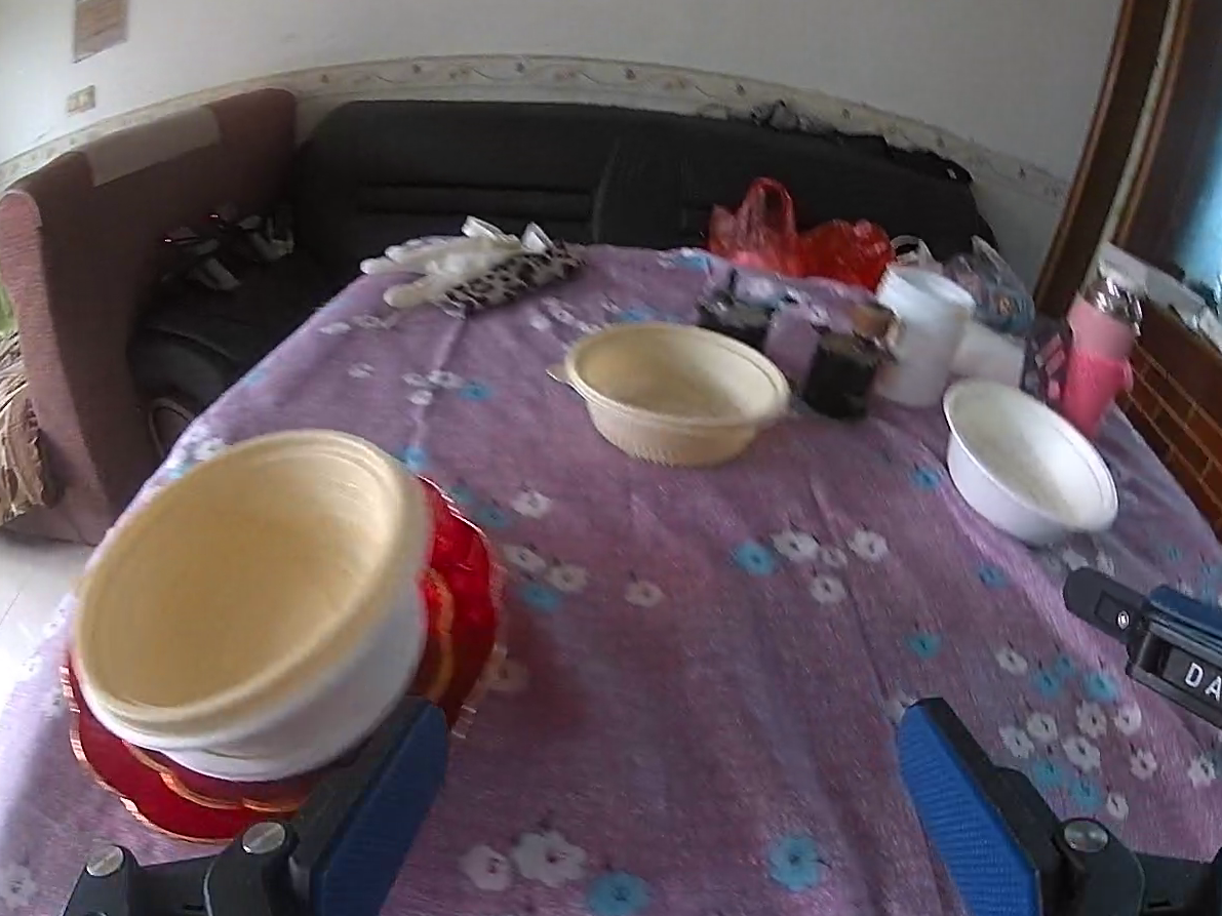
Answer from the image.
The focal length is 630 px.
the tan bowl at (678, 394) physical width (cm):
13.9
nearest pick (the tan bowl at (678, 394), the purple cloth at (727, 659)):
purple cloth
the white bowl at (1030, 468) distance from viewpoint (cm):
45.1
